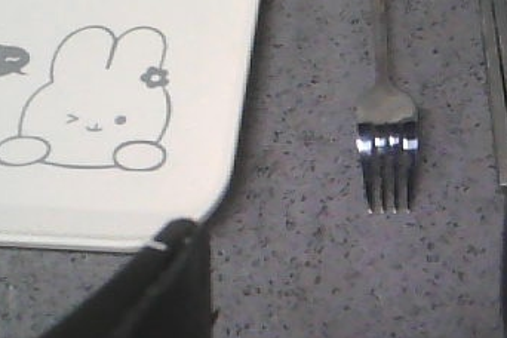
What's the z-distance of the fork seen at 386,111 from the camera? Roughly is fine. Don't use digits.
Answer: Thirty centimetres.
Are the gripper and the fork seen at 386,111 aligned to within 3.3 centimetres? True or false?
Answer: False.
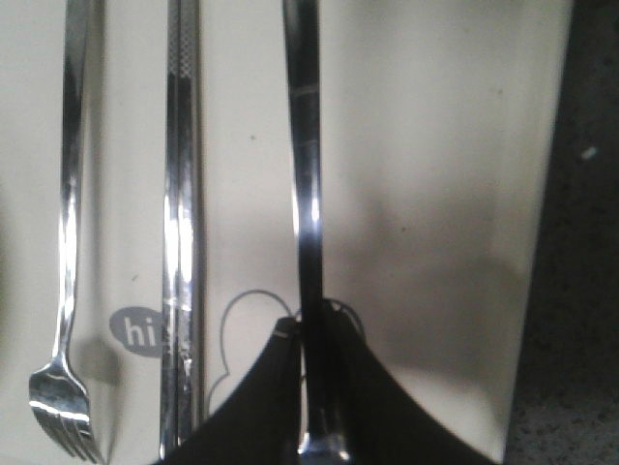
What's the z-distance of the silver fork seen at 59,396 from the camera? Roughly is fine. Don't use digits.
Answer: Sixteen centimetres.
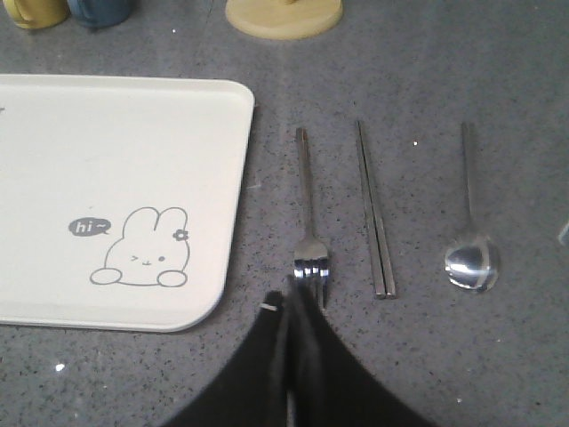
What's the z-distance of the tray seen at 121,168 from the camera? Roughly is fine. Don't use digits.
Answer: Thirty-eight centimetres.
